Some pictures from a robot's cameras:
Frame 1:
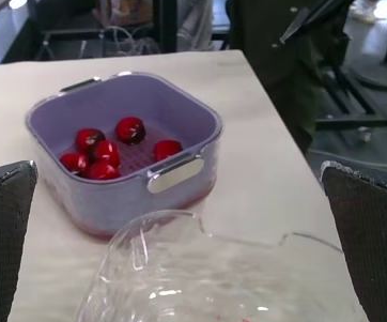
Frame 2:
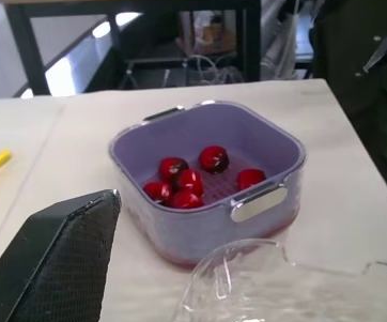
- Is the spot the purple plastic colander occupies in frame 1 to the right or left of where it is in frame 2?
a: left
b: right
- a: left
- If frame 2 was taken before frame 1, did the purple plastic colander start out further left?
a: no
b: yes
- a: no
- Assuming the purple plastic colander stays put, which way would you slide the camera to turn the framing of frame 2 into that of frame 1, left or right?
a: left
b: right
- b: right
